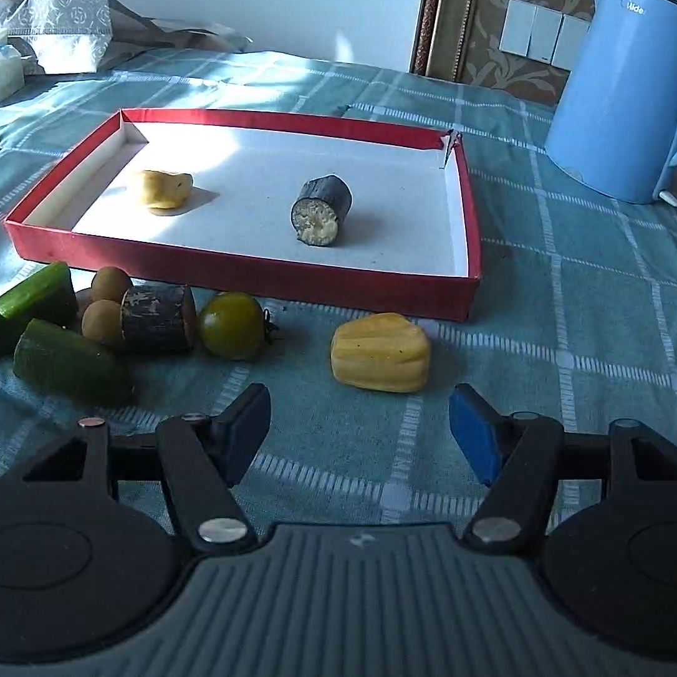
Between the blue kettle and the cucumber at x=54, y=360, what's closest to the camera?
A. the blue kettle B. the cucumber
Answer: B
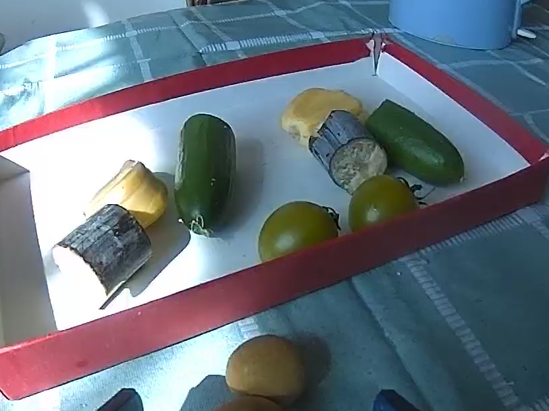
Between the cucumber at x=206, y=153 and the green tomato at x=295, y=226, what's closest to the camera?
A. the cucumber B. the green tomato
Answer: B
